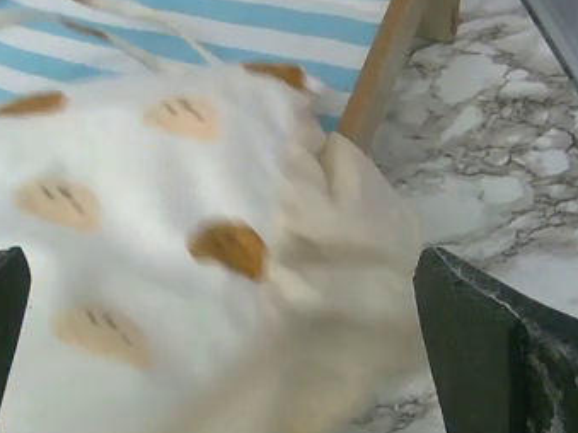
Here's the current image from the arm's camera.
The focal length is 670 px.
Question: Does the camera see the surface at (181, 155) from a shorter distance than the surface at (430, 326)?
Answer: no

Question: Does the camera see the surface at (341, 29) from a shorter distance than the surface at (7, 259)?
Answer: no

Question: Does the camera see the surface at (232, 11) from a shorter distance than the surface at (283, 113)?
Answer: no

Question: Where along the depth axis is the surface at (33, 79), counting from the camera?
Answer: ~52.1 centimetres

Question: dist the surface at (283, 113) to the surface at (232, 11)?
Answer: ~17.9 centimetres

